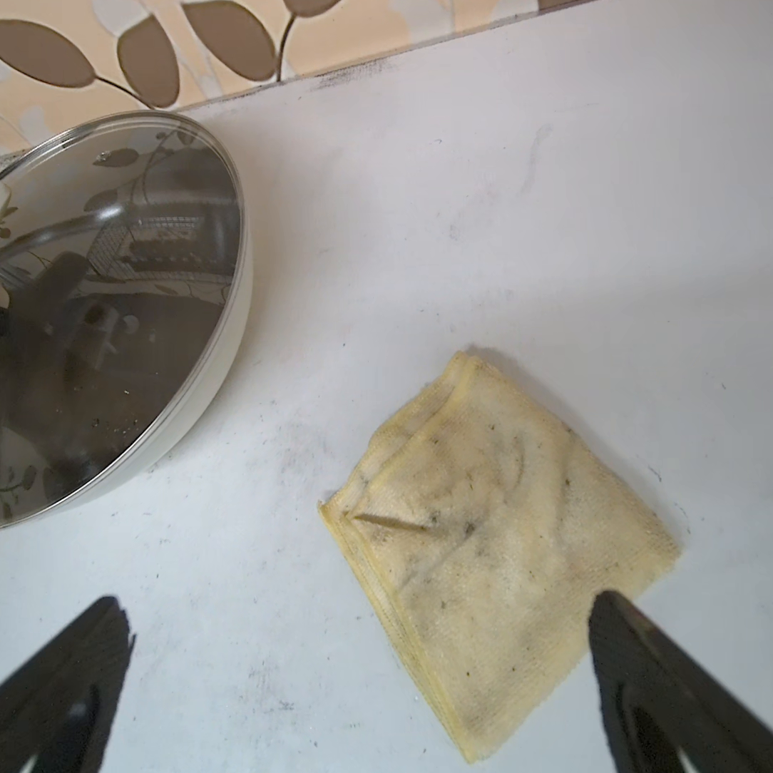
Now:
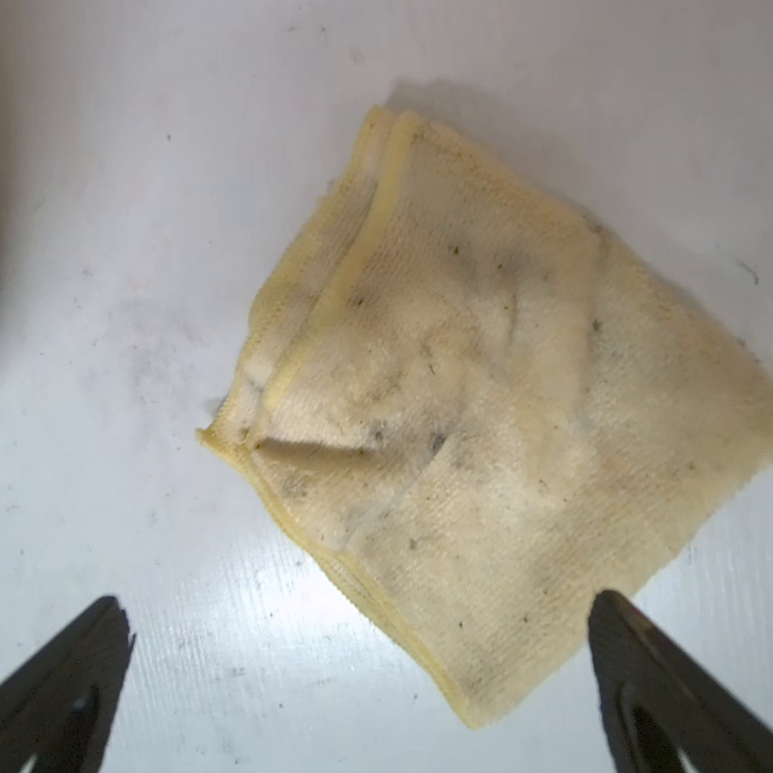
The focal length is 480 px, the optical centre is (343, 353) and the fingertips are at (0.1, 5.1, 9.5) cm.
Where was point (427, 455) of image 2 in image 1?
[462, 535]
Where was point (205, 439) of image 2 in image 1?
[321, 510]
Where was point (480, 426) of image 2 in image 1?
[496, 531]
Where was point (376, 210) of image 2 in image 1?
[452, 399]
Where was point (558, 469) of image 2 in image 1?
[541, 567]
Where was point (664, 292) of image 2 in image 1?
[603, 468]
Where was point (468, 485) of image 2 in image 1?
[485, 567]
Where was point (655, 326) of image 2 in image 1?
[597, 484]
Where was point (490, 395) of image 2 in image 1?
[504, 513]
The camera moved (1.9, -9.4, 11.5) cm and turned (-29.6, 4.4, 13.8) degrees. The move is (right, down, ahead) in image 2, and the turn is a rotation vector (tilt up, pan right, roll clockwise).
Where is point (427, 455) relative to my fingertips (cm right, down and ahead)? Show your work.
In image 1: (462, 535)
Lens distortion: small
Without the rotation = (462, 535) rotated by (29.6, -4.4, -13.8) degrees = (427, 253)
Disparity in y = 253 - 455 = -202 px
Pixels from centre = 253 - 353 = -100 px
Depth = (focal length × move down - pixels from centre × move ahead) / disparity = (480 × (-9.4) - (-100) × 11.5) / (-202) = (-4512 - (-1150)) / (-202) = -3362 / (-202) = 16.6 cm
Right of the camera ≈ 2.9 cm
Down from the camera ≈ 3.3 cm
From the fingertips = (right, down, depth) - fingertips = (2.9, 3.3, 16.6) - (0.1, 5.1, 9.5) = (2.8, -1.8, 7.1) cm
Between the fingers? no
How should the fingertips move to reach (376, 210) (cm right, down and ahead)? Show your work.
In image 1: (452, 399)
Lens distortion: small, but non-square pixels can throw off triangulation
Estimated depth ≈ 15.5 cm
Right of the camera ≈ 1.1 cm
Down from the camera ≈ -4.3 cm
From the fingertips = (right, down, depth) - fingertips = (1.1, -4.3, 15.5) - (0.1, 5.1, 9.5) = (1.0, -9.4, 6.0) cm
Between the fingers? no
